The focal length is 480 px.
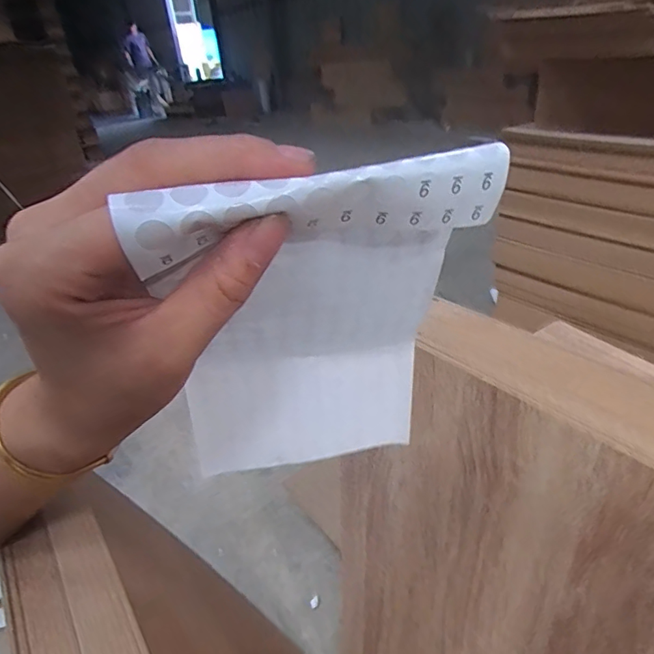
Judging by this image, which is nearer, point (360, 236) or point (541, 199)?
point (360, 236)

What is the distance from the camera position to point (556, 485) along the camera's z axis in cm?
27.8

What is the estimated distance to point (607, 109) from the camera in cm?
87.2

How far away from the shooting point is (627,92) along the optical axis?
0.834 metres

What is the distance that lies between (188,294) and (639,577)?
0.899 ft

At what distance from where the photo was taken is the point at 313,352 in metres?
0.257

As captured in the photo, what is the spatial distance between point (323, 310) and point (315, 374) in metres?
0.054

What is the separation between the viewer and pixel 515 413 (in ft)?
0.936

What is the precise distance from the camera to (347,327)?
240 millimetres

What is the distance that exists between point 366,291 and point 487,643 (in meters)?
0.334

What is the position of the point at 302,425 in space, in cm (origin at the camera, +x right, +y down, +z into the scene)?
(-1.4, 5.7, 27.8)

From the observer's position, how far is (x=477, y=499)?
1.101ft

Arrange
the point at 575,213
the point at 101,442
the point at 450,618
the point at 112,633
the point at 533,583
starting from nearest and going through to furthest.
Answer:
the point at 101,442 < the point at 112,633 < the point at 533,583 < the point at 450,618 < the point at 575,213

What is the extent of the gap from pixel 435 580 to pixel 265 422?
0.252 meters

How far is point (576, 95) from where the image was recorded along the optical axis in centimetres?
85.8

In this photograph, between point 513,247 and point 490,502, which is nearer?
point 490,502

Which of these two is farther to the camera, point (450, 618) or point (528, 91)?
point (528, 91)

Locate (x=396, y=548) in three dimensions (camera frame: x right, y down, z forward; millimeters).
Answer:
(66, 208, 454)

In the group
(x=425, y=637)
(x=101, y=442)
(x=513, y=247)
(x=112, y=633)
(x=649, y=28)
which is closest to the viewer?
(x=101, y=442)

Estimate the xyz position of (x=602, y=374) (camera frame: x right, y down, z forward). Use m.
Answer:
(0.163, 0.028, 0.283)

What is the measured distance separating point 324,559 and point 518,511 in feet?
2.026

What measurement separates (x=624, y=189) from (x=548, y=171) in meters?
0.123

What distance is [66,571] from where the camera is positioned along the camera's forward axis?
0.771 feet
